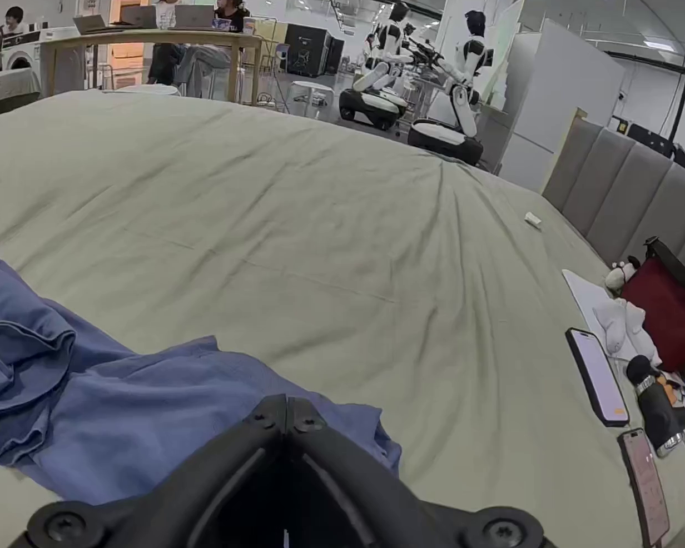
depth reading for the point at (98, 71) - 1.8 m
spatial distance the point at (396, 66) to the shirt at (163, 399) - 3.9 m
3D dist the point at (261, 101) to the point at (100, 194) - 3.3 m
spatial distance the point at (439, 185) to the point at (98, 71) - 3.0 m
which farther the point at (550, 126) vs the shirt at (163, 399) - The point at (550, 126)
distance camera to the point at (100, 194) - 0.3 m
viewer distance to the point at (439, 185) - 0.7 m
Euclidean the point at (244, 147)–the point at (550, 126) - 3.1 m
